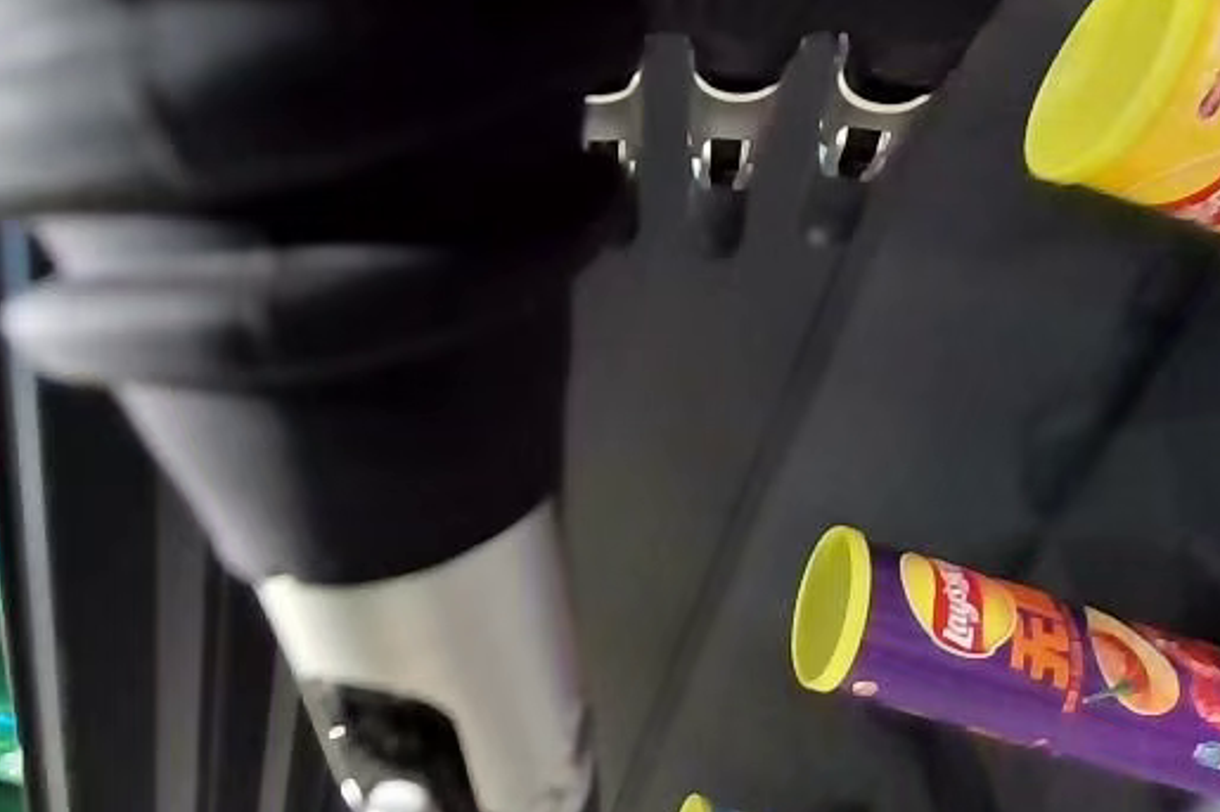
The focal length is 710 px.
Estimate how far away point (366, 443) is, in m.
0.059
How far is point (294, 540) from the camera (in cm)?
6.2
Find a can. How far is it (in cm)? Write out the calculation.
Pixel: (934, 640)
Opposite edges: (1036, 747), (1075, 606)
Size in pixels = √((1075 − 1036)² + (747 − 606)²) = 146 px
Physical size ≈ 5.5 cm
Depth = focal length × physical size ÷ size in pixels = 710 × 5.5 ÷ 146 = 26.7 cm
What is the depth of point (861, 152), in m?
0.142
